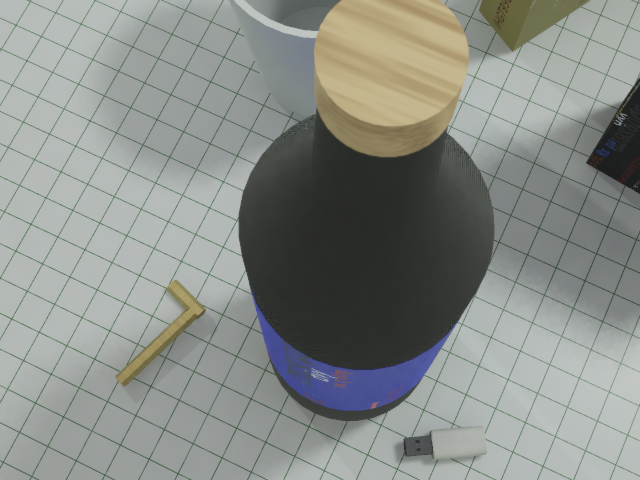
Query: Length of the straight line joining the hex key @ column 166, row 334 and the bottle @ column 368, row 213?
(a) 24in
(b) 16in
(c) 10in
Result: (c)
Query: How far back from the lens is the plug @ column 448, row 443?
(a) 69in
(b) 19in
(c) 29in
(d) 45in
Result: (b)
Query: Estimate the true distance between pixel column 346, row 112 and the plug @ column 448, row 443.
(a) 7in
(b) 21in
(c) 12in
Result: (c)
